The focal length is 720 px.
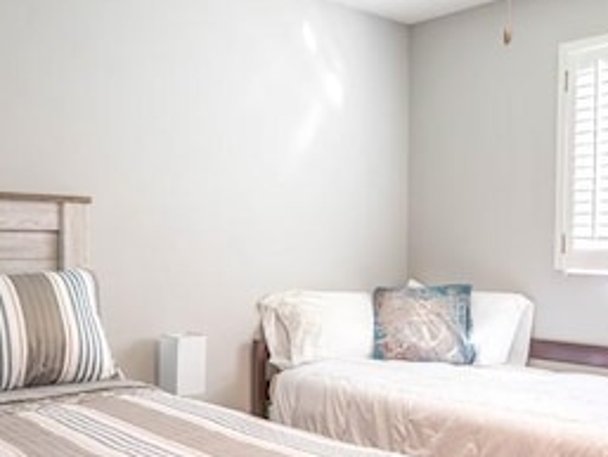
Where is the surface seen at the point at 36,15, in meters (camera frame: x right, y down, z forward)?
(-0.97, -0.77, 2.81)

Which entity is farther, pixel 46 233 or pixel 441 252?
pixel 441 252

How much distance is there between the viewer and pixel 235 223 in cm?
334

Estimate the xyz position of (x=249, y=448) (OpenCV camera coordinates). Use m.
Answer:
(-0.12, 0.48, 1.56)

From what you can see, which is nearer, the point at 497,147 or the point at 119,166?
the point at 119,166

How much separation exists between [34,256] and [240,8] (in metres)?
1.44

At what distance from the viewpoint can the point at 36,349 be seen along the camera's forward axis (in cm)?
219

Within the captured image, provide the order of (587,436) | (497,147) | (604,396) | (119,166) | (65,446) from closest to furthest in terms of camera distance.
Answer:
(65,446) < (587,436) < (604,396) < (119,166) < (497,147)

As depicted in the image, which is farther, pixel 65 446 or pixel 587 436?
pixel 587 436

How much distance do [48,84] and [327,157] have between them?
1382 millimetres

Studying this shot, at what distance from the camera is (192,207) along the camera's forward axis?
10.5ft

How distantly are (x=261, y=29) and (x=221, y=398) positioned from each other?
171cm

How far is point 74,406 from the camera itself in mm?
1997

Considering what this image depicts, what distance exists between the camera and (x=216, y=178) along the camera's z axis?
3.28m

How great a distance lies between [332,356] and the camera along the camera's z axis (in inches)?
127

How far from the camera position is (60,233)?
278 centimetres

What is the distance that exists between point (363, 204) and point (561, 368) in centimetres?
132

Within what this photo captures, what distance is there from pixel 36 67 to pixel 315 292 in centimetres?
153

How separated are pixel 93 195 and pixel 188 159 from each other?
45 centimetres

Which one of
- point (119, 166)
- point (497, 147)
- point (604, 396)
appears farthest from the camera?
point (497, 147)

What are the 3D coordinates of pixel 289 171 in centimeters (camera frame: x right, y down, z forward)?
(-6, -27, 354)

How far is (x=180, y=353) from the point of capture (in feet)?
9.52

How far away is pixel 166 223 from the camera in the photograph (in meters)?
3.12
